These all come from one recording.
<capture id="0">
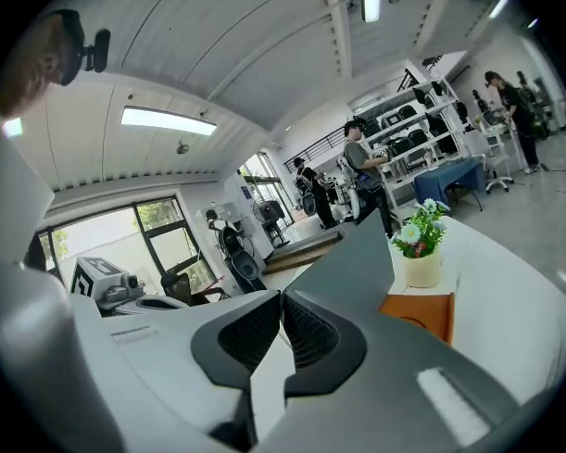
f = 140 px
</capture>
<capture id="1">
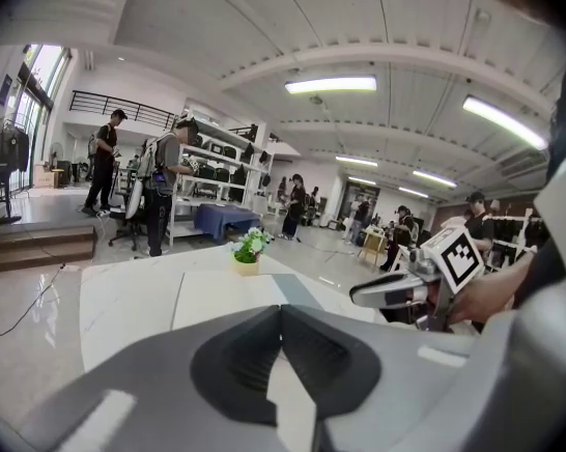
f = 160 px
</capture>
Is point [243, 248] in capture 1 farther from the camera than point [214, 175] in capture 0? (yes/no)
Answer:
no
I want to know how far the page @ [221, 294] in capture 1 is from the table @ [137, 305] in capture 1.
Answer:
23 cm
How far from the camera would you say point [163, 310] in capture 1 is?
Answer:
28 cm
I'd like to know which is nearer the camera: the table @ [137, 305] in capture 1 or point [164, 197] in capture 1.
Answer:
the table @ [137, 305] in capture 1
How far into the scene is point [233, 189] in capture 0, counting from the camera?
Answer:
401 cm
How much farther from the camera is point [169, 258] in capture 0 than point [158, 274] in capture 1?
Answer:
192 cm
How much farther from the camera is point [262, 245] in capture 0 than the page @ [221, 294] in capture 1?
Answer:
312 cm
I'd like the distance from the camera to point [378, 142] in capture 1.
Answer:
332 cm
